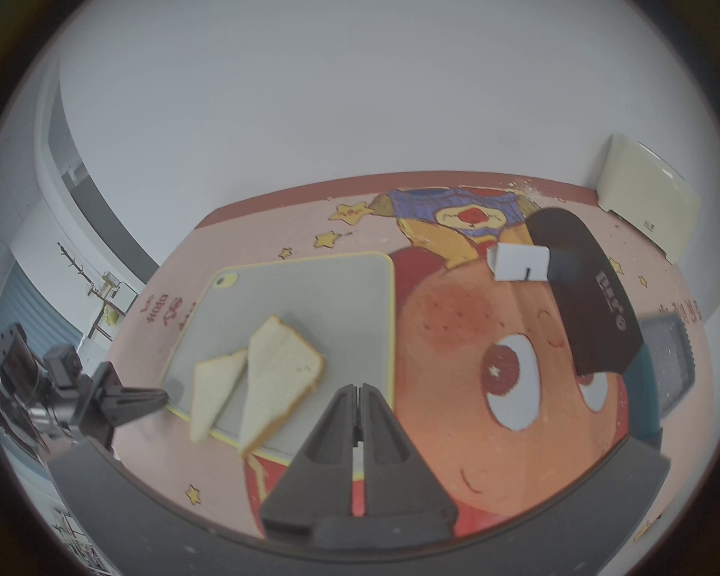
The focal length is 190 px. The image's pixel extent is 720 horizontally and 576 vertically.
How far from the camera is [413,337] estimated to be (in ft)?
0.48

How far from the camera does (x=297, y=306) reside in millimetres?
187

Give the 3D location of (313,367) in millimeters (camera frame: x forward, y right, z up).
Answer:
(135, -34, -58)

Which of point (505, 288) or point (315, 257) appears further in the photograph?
point (315, 257)

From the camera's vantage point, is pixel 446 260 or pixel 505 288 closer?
pixel 505 288

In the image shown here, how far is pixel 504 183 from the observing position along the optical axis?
0.913 ft

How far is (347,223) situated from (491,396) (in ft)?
0.83

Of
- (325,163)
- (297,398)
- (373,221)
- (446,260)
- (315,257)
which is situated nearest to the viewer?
(297,398)

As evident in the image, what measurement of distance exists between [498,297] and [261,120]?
20.49 inches

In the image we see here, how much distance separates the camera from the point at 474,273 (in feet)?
0.57

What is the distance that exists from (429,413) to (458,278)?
4.76 inches

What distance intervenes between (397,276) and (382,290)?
2.4cm

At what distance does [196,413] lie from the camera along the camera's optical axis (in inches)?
5.07

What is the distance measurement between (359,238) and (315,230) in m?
0.08

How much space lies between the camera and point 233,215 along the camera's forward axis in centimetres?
40.7

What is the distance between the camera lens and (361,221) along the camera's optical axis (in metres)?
0.26

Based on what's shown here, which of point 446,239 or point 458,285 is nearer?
point 458,285

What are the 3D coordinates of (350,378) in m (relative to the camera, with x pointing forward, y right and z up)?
(0.134, -0.007, -0.066)

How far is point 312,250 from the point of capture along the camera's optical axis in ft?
0.80

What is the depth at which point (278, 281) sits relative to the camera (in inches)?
8.49

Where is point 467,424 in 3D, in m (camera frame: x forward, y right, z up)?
(0.101, 0.070, -0.089)

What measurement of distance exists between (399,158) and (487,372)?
38.8cm

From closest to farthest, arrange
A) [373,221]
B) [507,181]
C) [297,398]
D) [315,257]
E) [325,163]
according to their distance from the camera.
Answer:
[297,398]
[315,257]
[373,221]
[507,181]
[325,163]
